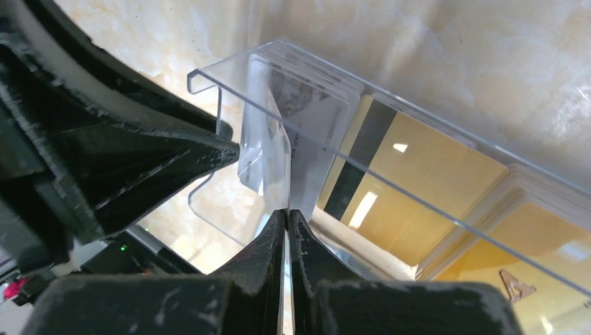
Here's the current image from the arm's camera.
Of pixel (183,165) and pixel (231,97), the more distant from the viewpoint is pixel (231,97).
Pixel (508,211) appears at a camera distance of 12.4 centimeters.
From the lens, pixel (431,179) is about 15.2 centimeters away.
